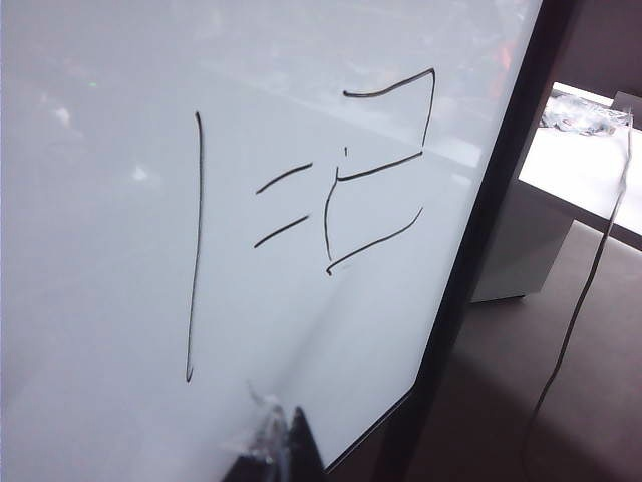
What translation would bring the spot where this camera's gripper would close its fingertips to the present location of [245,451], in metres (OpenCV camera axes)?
(-0.045, 0.096, 0.198)

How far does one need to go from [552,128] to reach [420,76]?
3.317ft

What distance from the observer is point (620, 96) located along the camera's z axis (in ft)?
4.234

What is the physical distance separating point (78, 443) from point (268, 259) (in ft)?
0.351

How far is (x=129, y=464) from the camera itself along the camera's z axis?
21.3cm

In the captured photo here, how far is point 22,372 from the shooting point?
5.90 inches

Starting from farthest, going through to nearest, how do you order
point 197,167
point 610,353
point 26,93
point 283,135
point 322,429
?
point 610,353
point 322,429
point 283,135
point 197,167
point 26,93

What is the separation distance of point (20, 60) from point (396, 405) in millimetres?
483

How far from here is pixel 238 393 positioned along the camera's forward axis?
25.4cm

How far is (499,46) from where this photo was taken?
0.959ft

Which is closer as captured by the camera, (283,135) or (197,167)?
(197,167)

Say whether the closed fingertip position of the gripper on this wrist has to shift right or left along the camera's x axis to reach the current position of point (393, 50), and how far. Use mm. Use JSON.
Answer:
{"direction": "right", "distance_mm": 39}

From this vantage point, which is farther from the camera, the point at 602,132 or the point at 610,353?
the point at 610,353

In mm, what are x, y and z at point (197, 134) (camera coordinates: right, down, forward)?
(-45, -37, 156)

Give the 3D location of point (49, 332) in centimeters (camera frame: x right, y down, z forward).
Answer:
(-9.2, 3.0, 15.1)

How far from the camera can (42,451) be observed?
0.172 m

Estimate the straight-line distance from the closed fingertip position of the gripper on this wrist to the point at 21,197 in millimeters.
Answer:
95

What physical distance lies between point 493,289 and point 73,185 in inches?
66.97

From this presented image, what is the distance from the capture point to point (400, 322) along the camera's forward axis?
1.300 ft

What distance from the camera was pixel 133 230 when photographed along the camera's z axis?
15.6 cm

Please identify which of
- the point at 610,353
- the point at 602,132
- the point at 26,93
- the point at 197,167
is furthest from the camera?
the point at 610,353

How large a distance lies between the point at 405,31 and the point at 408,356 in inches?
13.01

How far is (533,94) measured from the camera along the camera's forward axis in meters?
0.342

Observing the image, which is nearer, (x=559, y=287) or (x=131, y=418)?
(x=131, y=418)

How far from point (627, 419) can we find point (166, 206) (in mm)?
1616

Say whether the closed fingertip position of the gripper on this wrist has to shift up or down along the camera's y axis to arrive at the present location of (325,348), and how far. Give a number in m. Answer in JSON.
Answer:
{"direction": "down", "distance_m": 0.035}

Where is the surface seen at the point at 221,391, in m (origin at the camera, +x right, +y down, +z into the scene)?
(-0.057, 0.078, 0.240)
